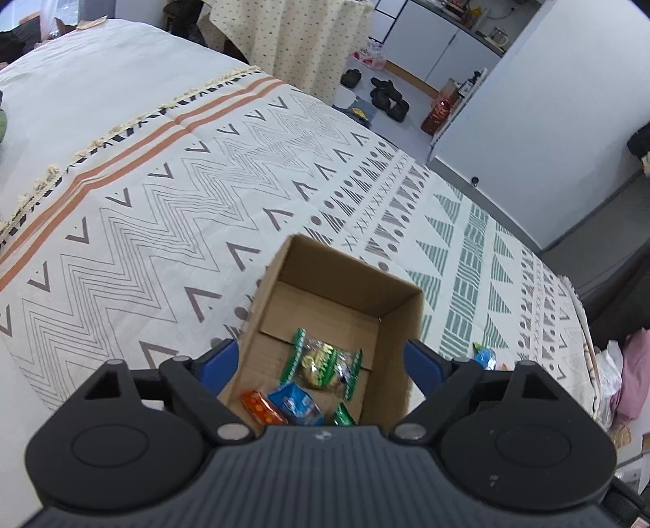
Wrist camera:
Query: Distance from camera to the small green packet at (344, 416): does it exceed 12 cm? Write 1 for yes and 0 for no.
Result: 1
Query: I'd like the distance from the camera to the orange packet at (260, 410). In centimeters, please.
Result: Around 27 cm.
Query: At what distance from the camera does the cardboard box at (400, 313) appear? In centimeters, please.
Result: Around 33 cm.
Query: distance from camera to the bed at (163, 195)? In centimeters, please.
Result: Around 38 cm.
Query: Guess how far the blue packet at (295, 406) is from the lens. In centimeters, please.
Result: Around 27 cm.
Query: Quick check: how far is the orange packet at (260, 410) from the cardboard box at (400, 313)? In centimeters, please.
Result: Around 18 cm.
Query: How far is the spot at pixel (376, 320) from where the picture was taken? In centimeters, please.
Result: Around 38 cm.
